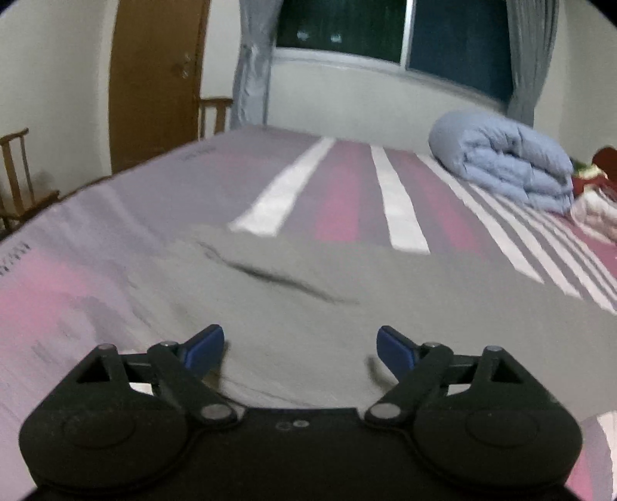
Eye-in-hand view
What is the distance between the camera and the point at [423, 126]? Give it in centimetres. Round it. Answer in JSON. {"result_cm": 147}
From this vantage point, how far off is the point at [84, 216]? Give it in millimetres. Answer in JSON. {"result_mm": 323}
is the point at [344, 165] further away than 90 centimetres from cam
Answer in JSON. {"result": false}
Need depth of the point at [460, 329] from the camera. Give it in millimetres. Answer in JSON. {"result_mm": 217}
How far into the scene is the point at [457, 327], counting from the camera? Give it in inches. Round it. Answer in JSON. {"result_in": 9}
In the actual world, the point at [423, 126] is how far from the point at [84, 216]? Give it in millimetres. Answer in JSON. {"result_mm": 1713}
